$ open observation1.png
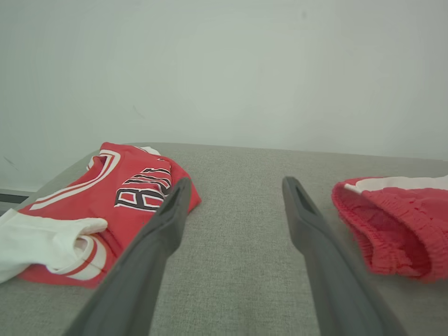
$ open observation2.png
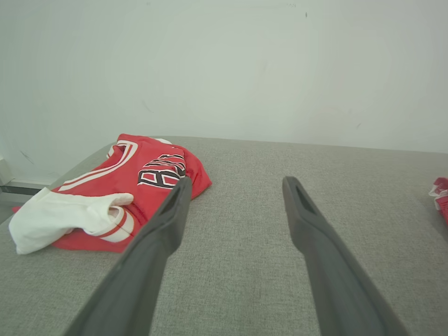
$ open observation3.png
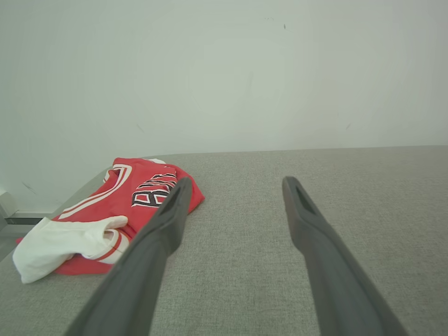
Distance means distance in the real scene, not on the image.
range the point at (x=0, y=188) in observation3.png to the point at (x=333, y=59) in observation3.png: 1.17 m.
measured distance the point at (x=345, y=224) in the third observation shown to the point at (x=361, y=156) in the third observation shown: 0.22 m.
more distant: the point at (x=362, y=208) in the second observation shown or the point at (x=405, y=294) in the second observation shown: The point at (x=362, y=208) in the second observation shown.
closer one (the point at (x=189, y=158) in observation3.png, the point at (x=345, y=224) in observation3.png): The point at (x=345, y=224) in observation3.png.
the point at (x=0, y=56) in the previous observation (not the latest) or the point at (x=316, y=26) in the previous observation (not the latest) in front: The point at (x=316, y=26) in the previous observation (not the latest).
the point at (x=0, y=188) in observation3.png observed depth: 0.81 m.
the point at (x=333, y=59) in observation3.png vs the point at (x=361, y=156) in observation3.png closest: The point at (x=361, y=156) in observation3.png.
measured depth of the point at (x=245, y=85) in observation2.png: 0.60 m.
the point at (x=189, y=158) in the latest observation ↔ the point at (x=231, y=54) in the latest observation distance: 0.30 m.
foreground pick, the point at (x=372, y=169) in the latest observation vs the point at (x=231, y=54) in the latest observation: The point at (x=372, y=169) in the latest observation.
